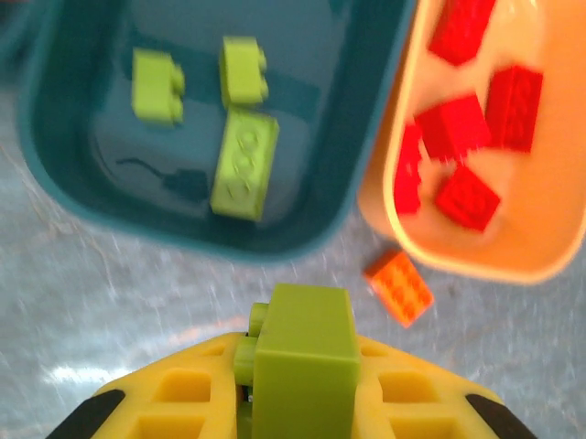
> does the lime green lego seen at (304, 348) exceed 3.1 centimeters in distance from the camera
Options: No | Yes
Yes
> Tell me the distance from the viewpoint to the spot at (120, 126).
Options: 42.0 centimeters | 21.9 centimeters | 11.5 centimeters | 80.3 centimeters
21.9 centimeters
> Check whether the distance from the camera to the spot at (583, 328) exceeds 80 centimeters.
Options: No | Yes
No
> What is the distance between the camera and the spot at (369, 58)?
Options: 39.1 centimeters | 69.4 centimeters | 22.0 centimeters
22.0 centimeters
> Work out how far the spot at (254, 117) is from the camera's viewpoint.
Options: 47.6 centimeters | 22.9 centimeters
22.9 centimeters
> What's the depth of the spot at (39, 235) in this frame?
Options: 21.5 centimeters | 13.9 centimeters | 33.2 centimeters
21.5 centimeters
